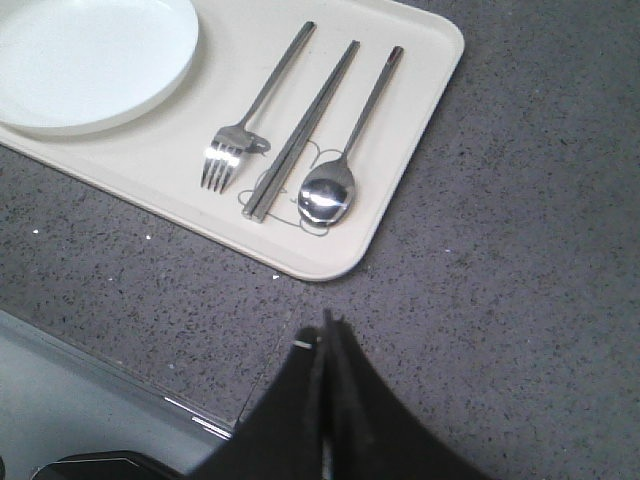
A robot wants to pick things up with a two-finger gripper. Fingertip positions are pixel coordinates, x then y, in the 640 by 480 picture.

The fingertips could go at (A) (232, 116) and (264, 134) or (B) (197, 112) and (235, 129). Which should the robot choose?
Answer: A

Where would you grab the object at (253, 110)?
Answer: [[218, 115], [276, 138]]

